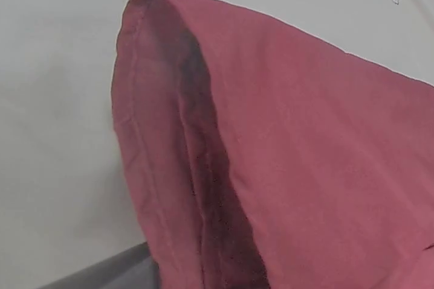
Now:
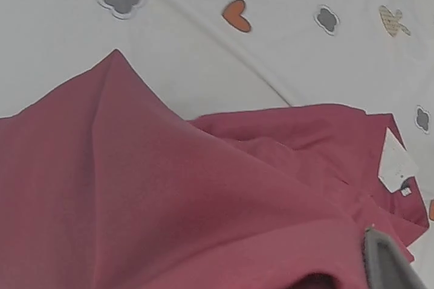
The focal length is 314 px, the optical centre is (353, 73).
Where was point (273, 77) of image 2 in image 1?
out of view
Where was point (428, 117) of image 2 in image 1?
out of view
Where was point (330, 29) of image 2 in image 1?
out of view
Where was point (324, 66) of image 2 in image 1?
out of view
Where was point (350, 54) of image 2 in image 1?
out of view
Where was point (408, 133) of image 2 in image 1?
out of view
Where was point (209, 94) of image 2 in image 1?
out of view
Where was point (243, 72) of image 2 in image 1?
out of view
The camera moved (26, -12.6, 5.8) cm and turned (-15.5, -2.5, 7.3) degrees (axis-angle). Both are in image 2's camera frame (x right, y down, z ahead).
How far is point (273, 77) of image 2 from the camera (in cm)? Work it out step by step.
In image 1: out of view, so can't triangulate
Depth ≈ 34.7 cm
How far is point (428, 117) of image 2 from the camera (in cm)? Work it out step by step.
In image 1: out of view, so can't triangulate
Depth ≈ 52.8 cm
